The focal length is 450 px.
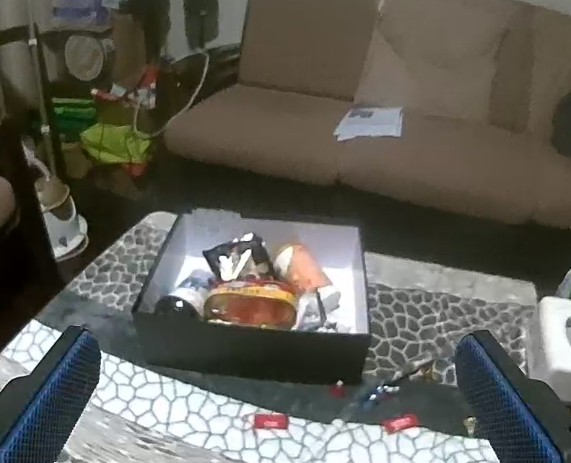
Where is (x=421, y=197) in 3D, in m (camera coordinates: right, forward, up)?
(0.408, 1.285, 0.099)

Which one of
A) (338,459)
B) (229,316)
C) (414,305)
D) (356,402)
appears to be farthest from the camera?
(414,305)

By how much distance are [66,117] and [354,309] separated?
1.644 m

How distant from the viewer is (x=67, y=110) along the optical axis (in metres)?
1.790

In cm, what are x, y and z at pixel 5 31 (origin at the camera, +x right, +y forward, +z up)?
(-96.4, 118.7, 67.0)

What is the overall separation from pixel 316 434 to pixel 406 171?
91.2 cm

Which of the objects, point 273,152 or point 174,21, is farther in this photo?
point 174,21

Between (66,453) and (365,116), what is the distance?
141.7 centimetres

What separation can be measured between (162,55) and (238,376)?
1.917m

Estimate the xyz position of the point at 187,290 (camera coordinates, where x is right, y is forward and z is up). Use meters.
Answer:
(-0.156, 0.694, -0.096)

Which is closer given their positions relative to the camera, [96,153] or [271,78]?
[96,153]

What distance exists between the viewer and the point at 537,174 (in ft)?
4.182

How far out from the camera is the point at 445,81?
1.543m

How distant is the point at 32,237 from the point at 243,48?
1204 mm

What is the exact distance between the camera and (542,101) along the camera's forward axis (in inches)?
58.07

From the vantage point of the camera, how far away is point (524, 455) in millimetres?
74

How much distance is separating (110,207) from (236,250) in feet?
3.932

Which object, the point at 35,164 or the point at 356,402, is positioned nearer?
the point at 356,402

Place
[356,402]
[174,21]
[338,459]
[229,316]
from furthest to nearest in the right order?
1. [174,21]
2. [229,316]
3. [356,402]
4. [338,459]

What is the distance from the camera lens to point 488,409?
9.4 centimetres

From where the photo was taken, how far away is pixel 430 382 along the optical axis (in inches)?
25.28

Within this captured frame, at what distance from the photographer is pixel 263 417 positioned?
0.586m

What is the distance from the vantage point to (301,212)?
58.02 inches
